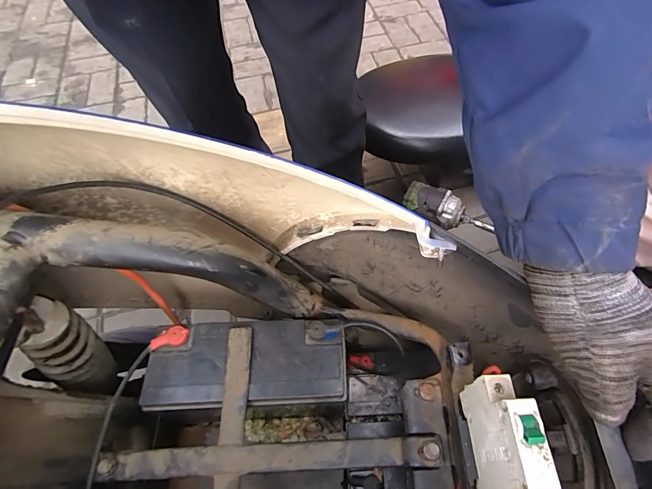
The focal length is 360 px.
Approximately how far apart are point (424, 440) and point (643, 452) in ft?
0.461

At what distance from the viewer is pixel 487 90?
0.205 metres

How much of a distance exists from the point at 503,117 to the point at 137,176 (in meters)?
0.281

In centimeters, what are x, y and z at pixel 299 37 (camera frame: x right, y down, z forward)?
(-2.9, -25.2, 45.1)

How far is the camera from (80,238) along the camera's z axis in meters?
0.259

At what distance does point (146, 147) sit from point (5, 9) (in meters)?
2.314

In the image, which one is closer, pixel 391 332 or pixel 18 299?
pixel 18 299

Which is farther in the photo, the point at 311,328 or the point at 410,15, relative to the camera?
the point at 410,15

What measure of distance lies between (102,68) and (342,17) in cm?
149.2

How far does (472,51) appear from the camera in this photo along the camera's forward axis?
20.8 centimetres

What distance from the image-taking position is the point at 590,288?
0.184m

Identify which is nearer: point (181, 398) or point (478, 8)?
point (478, 8)

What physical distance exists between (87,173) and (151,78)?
0.921ft

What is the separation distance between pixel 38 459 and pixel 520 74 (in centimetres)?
44.9

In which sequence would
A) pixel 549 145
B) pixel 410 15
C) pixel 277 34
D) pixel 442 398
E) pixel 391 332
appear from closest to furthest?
pixel 549 145 < pixel 442 398 < pixel 391 332 < pixel 277 34 < pixel 410 15

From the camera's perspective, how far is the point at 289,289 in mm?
334

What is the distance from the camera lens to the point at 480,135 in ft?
0.696

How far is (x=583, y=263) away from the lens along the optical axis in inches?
7.27

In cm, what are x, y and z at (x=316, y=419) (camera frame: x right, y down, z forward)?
(-0.8, 19.6, 40.7)

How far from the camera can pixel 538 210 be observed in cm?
19.7

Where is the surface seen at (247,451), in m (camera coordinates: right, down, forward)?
(-0.060, 0.164, 0.293)

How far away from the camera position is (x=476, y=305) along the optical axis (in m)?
0.310

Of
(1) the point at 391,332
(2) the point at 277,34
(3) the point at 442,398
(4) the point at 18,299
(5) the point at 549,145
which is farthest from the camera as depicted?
(2) the point at 277,34
